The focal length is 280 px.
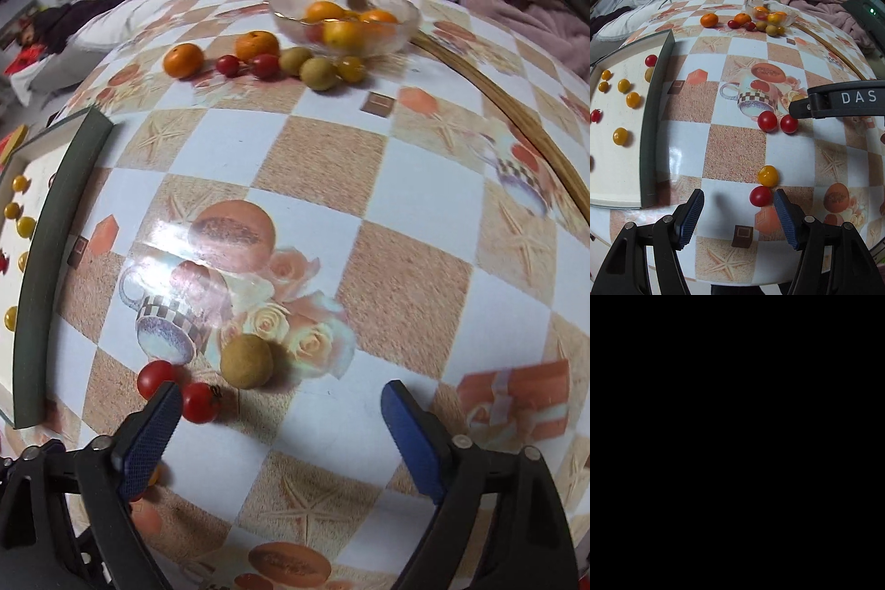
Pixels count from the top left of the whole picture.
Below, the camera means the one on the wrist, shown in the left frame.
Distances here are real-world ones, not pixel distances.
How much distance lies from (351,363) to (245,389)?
52 millimetres

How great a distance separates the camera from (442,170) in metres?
0.14

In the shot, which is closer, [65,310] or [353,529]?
[353,529]

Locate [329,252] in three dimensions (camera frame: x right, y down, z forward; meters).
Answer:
(0.018, -0.022, 0.141)

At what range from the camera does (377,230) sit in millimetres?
140

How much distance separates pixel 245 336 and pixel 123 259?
0.11m

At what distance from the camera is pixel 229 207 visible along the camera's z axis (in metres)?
0.15

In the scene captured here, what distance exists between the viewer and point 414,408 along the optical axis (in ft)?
0.30

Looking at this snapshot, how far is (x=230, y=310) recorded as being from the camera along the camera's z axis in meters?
0.14

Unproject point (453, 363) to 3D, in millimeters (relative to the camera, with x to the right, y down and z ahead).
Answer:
(81, 34, 123)

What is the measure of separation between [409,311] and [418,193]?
0.07m

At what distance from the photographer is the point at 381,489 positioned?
0.12m

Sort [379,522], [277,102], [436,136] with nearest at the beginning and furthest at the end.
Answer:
[379,522]
[436,136]
[277,102]

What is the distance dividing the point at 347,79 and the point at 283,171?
0.09 metres

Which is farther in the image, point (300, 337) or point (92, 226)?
point (92, 226)

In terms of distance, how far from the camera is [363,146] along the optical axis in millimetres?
149

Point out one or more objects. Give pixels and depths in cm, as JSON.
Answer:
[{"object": "tan round longan", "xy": [247, 361], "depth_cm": 11.9}]

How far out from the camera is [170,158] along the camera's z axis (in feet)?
0.55
